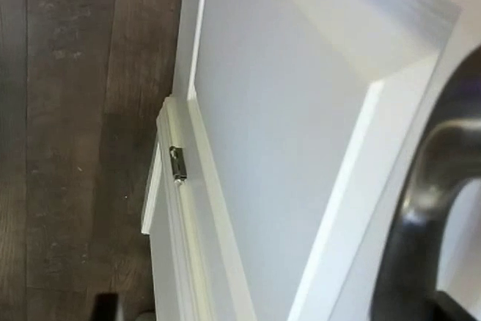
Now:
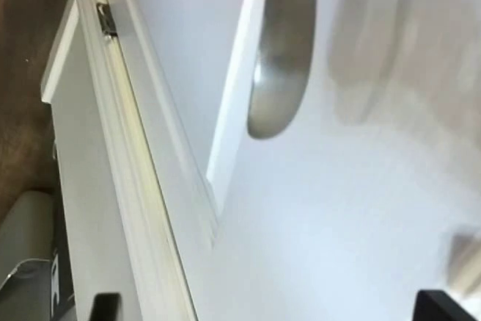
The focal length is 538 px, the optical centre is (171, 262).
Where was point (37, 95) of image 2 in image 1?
[138, 226]
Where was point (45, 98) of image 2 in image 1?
[144, 230]
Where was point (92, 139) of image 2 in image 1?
[171, 279]
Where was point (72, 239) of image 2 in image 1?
out of view
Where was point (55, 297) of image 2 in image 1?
out of view
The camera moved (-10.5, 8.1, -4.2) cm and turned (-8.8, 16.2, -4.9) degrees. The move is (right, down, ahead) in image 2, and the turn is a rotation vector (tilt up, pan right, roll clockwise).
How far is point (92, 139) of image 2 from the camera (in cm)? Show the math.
In image 1: (171, 279)
Lens distortion: small
Corrected for the turn = (171, 279) rotated by (8.8, -16.2, 4.9) degrees = (16, 188)
Disparity in x = 16 - 92 = -76 px
Pixels from centre = 16 - 171 = -155 px
Depth = (focal length * move right - pixels from centre * move ahead) / disparity = (538 * (-10.5) - (-155) * (-4.2)) / (-76) = (-5649 - 651) / (-76) = -6300 / (-76) = 82.9 cm
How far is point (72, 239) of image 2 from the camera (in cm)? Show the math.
In image 1: out of view, so can't triangulate
Estimated depth ~ 89.1 cm
